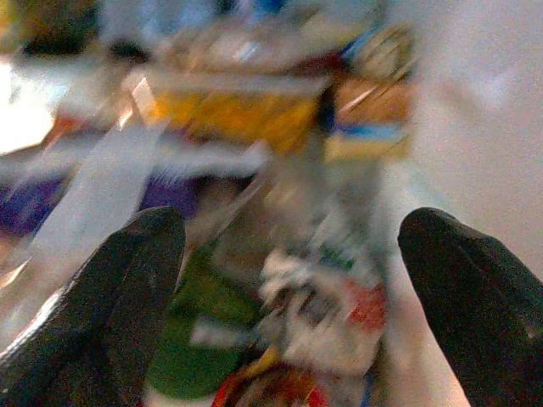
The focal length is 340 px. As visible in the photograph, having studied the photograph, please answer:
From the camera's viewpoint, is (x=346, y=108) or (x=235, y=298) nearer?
(x=346, y=108)

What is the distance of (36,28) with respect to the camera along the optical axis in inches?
12.47

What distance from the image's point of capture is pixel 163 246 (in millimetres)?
80

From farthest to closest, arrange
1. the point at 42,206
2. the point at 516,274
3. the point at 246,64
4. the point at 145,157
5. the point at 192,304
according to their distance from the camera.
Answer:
the point at 192,304 → the point at 246,64 → the point at 145,157 → the point at 42,206 → the point at 516,274

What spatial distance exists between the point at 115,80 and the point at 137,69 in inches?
2.30

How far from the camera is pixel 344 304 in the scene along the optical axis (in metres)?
0.26

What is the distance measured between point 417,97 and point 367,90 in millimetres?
37

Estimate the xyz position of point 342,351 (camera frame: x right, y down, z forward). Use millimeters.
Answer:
(53, 113, 256)

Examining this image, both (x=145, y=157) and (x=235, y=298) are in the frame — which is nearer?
(x=145, y=157)

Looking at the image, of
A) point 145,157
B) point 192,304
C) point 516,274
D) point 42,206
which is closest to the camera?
point 516,274

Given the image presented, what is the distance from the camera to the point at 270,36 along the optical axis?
273 mm

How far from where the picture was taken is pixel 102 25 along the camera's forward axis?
35.3 cm

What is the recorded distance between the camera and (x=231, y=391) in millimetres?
306

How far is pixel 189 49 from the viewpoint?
28.5cm

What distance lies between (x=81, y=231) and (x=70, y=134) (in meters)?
0.11

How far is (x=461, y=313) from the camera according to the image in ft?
0.24

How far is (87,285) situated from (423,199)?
0.758 ft

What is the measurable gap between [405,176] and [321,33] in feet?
0.53

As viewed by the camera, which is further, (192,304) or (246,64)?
(192,304)

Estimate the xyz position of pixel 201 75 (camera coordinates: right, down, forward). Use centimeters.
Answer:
(-5.6, -9.9, 27.4)

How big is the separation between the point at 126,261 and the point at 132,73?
0.899 ft

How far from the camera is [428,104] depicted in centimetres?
24.3

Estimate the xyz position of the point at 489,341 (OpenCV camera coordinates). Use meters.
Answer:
(0.041, 0.027, 0.064)
